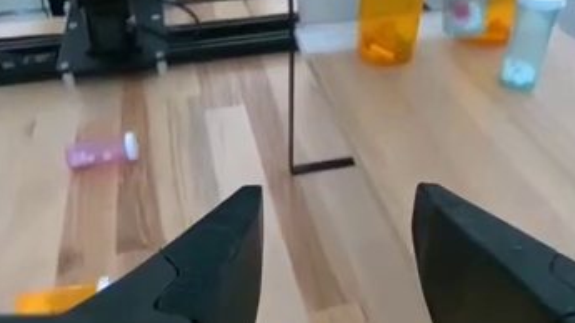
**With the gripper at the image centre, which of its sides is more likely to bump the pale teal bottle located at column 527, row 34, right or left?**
right

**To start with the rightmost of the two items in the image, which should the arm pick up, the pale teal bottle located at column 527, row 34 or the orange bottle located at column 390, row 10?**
the pale teal bottle

